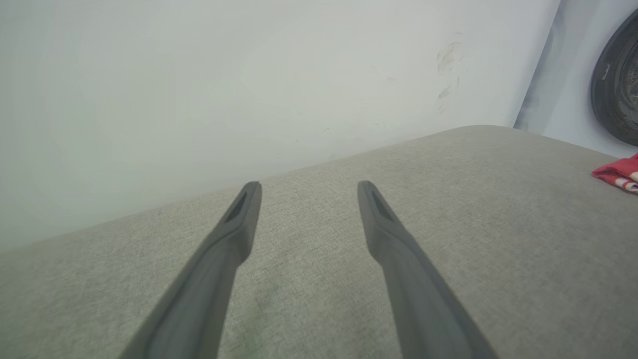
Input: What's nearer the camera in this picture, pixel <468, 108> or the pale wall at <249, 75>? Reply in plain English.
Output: The pale wall at <249, 75> is the nearer one.
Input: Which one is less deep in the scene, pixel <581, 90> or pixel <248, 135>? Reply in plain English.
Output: That would be pixel <248, 135>.
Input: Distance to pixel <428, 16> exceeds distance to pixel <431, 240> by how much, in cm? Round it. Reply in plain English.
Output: It's 34 cm deeper.
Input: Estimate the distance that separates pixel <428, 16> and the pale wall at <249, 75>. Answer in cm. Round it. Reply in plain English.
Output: It's about 42 cm.
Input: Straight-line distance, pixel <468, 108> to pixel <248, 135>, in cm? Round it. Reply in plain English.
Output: Close to 67 cm.
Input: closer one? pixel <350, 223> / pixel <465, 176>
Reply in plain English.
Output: It's pixel <350, 223>.
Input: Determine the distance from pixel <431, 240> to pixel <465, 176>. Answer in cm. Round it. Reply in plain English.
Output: 13 cm
